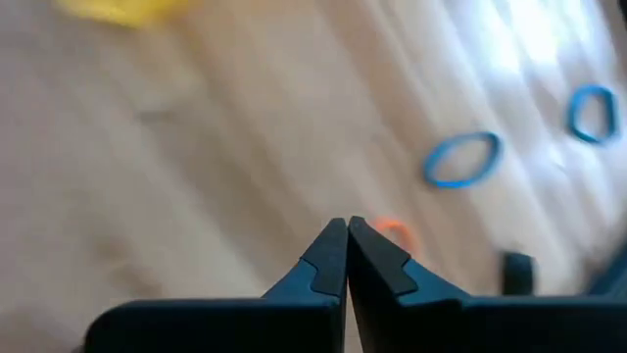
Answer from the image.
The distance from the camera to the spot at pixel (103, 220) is 16.9 cm.
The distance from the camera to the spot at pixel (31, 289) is 16.0 cm.
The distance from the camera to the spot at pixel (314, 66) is 20.4 cm.
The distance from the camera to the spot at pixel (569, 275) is 30.4 cm.
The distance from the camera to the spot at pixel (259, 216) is 19.8 cm.
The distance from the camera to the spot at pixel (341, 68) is 21.1 cm.
